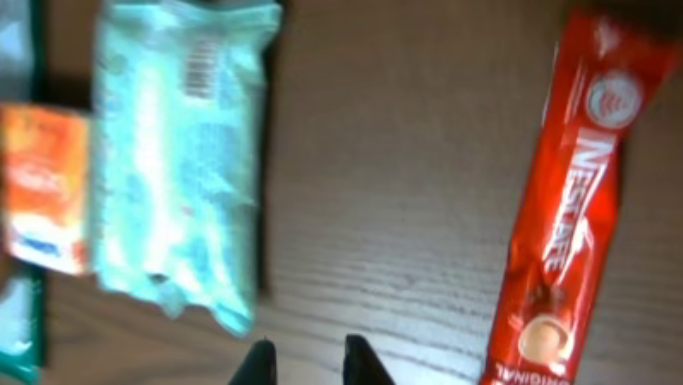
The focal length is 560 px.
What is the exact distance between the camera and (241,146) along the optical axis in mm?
215

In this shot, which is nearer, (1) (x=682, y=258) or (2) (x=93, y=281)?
(1) (x=682, y=258)

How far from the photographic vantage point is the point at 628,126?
0.168 metres

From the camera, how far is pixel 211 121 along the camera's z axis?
0.213 m

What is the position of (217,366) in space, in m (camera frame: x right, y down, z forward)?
(-0.058, 0.081, 0.257)

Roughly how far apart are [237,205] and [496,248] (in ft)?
0.325

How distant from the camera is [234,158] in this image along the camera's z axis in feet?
0.707

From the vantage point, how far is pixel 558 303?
7.46 inches

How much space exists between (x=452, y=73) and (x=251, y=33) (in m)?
0.076

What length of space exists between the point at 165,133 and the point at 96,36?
76 mm

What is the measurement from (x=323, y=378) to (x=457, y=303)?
6.8 centimetres

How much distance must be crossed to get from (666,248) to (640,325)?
2.7 centimetres

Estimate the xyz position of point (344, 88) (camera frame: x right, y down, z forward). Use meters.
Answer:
(0.001, -0.040, 0.215)

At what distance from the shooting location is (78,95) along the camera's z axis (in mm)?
264

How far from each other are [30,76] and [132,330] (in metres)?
0.137

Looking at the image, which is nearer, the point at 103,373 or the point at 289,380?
the point at 289,380

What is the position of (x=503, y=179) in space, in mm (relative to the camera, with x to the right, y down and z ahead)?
(56, -5, 199)

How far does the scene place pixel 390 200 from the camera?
21.5 cm

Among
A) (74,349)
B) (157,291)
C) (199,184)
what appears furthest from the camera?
(74,349)

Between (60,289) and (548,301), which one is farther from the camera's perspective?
(60,289)

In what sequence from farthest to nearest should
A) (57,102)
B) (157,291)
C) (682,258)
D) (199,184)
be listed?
(57,102), (157,291), (199,184), (682,258)

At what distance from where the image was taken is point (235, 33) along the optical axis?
0.695ft

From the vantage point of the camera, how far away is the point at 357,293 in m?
0.226
